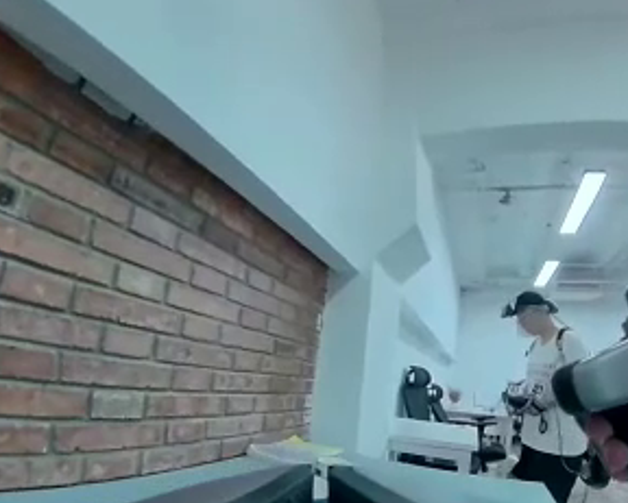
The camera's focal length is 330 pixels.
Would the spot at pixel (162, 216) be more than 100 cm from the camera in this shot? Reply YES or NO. NO
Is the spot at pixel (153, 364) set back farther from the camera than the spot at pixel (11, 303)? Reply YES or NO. YES
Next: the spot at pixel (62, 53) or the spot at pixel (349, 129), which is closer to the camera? The spot at pixel (62, 53)
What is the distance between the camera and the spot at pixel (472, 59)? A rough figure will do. 149 cm
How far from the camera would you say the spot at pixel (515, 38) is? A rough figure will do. 144 cm
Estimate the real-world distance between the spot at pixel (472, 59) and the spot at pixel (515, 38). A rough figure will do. 29 cm
